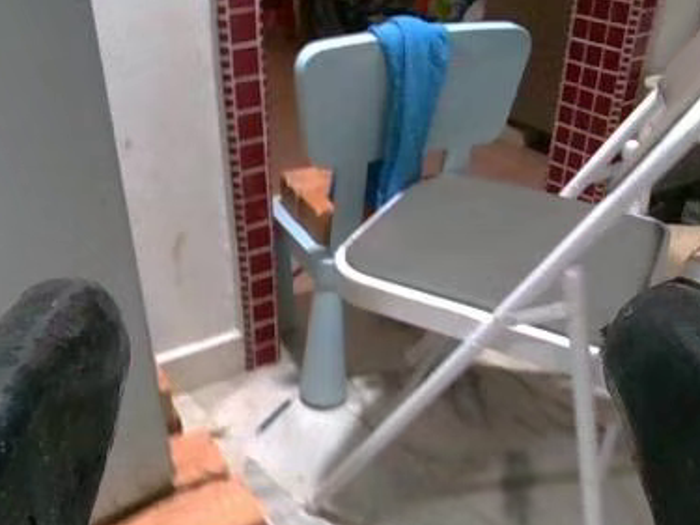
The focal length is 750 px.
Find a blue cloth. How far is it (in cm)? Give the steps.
Pixel: (413, 43)
Opposite edges: (409, 17), (409, 184)
Apparent size = 184 - 17 = 167 px
Physical size ≈ 23.9 cm
Depth = focal length * physical size / apparent size = 750 * 23.9 / 167 = 107.3 cm
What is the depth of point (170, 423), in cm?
111.9
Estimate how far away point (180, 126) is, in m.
1.168
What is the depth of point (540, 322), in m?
0.821
